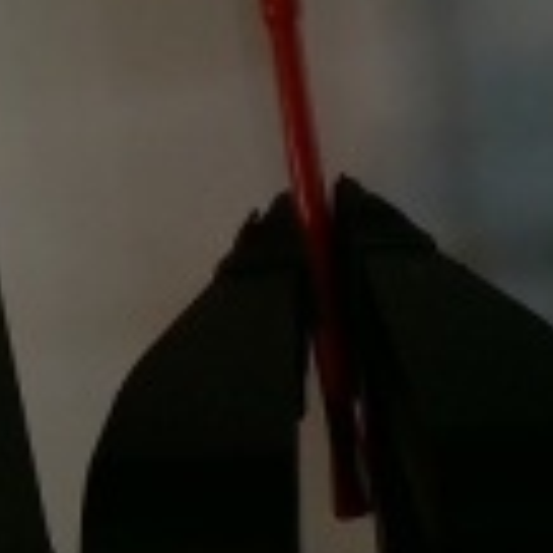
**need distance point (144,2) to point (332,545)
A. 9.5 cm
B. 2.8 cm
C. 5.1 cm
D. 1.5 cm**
A. 9.5 cm

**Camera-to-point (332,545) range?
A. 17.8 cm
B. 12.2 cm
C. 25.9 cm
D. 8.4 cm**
A. 17.8 cm

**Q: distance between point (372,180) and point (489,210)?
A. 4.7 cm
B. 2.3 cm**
B. 2.3 cm

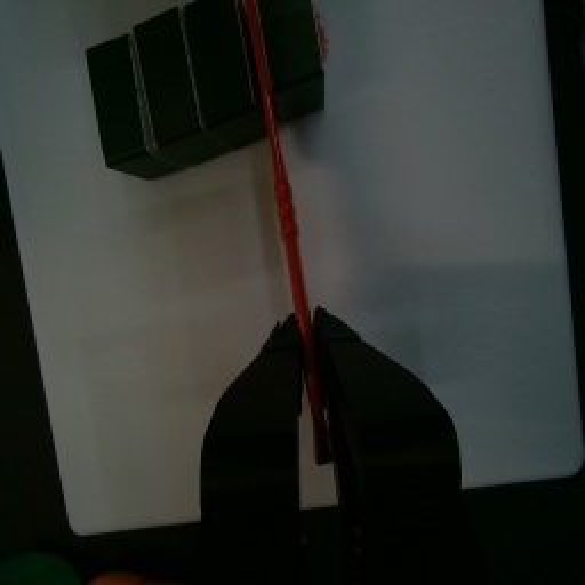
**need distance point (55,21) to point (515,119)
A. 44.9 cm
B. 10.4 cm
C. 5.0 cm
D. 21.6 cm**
D. 21.6 cm

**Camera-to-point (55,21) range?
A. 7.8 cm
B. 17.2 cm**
B. 17.2 cm

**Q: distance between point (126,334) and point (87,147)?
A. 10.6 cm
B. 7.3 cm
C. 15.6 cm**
B. 7.3 cm

